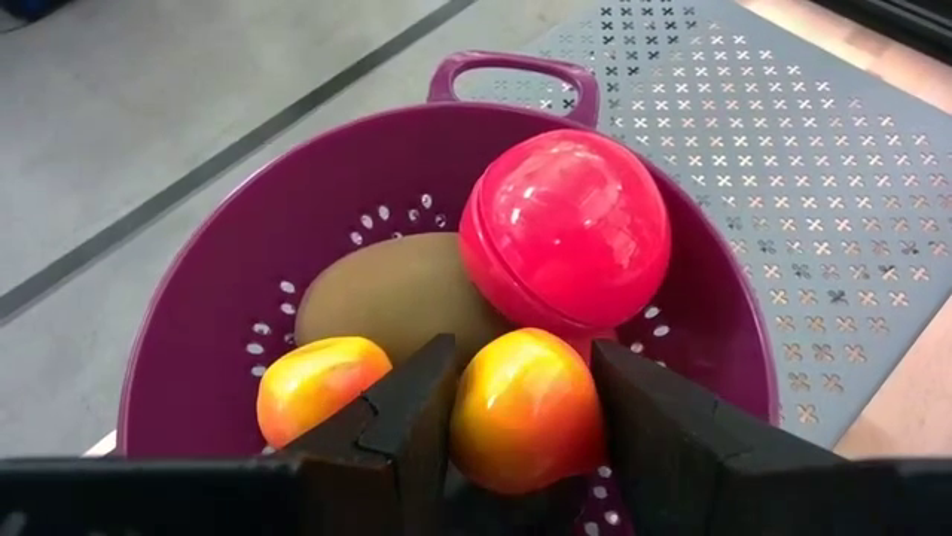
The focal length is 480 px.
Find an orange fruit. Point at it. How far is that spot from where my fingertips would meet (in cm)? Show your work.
Where the fingertips would meet: pixel (524, 356), depth ~ 11.0 cm
Orange fruit: pixel (322, 390), depth ~ 10.4 cm
Ahead = object depth - fingertip depth = 10.4 - 11.0 = -0.6 cm
Right of the fingertips ~ -4.4 cm
Down from the fingertips ~ 0.7 cm
Total distance = sqrt(ahead**2 + right**2 + down**2) = sqrt((-0.6)**2 + (-4.4)**2 + 0.7**2) = 4.5 cm
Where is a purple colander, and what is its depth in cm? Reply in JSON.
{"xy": [208, 343], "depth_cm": 13.4}
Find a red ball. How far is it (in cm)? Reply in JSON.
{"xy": [565, 224], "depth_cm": 11.0}
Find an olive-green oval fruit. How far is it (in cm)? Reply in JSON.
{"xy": [390, 298], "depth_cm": 13.1}
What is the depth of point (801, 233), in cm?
19.7
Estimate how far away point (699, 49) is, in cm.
24.7
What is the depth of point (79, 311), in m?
1.336
